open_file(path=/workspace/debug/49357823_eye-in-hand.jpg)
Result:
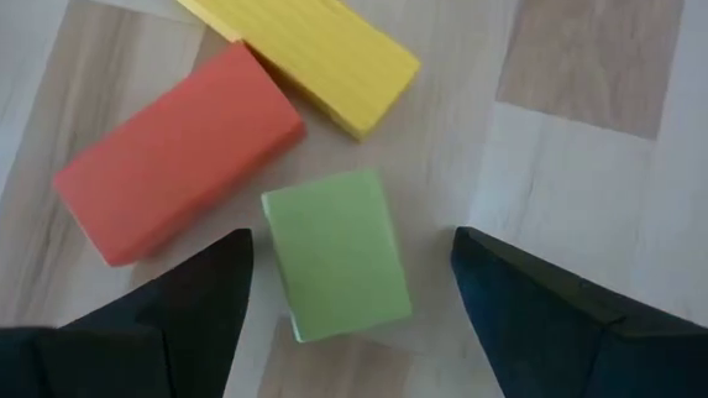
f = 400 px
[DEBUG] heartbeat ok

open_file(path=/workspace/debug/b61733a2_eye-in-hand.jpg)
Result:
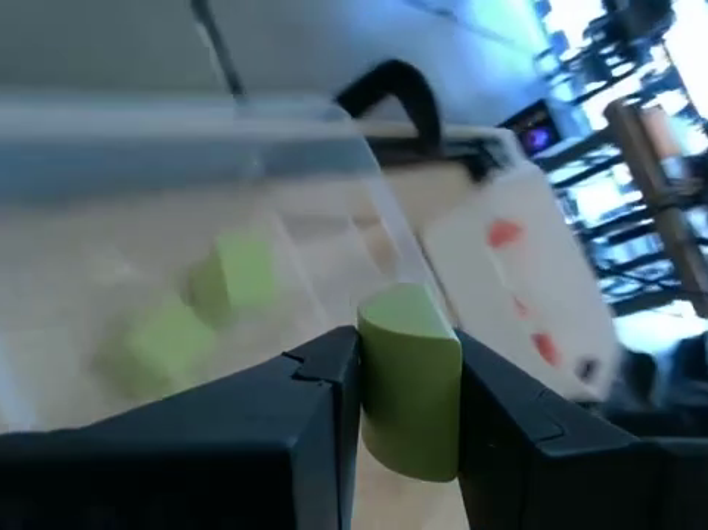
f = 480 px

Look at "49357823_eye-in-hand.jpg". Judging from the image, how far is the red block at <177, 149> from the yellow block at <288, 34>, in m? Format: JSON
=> {"answer_m": 0.041}
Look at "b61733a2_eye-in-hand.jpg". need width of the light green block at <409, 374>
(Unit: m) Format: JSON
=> {"answer_m": 0.018}
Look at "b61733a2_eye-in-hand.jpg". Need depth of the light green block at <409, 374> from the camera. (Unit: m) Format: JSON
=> {"answer_m": 0.086}
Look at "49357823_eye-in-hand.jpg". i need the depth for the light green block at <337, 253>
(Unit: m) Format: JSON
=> {"answer_m": 0.094}
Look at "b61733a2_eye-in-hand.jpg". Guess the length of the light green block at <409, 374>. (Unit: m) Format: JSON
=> {"answer_m": 0.043}
